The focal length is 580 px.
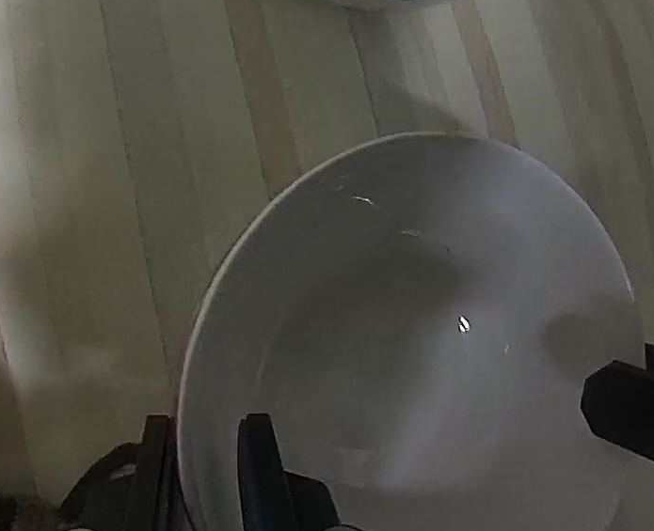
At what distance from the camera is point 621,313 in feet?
0.446

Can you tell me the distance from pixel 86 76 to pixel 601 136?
200 millimetres

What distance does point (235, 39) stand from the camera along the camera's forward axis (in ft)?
0.556

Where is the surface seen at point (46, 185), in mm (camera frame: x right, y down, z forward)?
(-78, -23, 147)

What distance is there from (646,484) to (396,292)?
174 millimetres

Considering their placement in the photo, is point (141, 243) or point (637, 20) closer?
point (141, 243)

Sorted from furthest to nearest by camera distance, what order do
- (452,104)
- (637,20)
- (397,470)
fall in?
(637,20), (452,104), (397,470)

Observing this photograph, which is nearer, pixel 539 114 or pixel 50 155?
pixel 50 155

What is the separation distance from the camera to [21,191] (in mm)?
145

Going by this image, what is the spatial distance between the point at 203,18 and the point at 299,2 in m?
0.033

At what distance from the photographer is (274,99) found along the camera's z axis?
17.3 centimetres

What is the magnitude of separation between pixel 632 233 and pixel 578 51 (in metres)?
0.080

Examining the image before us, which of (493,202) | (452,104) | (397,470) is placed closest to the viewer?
(493,202)

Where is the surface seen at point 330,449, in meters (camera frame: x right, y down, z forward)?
(0.002, 0.053, 0.162)

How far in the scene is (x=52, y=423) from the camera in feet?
0.474

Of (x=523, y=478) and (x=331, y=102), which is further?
(x=331, y=102)

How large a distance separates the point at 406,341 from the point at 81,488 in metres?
0.102

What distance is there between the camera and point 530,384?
0.520 ft

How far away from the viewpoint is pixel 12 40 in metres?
0.145

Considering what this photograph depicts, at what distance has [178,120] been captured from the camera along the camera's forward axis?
16.2 cm

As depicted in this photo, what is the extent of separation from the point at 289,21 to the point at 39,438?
15.0cm

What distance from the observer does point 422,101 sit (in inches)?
7.52

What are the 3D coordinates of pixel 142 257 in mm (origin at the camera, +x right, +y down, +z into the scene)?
(-51, -2, 156)
